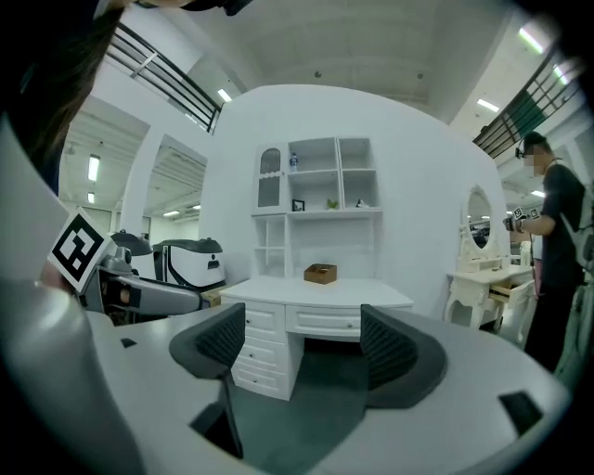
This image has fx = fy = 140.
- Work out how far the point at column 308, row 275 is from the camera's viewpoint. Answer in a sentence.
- It's 101.0 centimetres away.
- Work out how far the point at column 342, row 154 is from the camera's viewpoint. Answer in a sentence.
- It's 116.3 centimetres away.
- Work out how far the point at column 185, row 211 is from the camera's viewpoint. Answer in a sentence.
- It's 375.7 centimetres away.
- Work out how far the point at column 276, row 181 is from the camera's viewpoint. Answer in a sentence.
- It's 103.4 centimetres away.
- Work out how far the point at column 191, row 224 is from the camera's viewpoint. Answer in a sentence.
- It's 386.4 centimetres away.
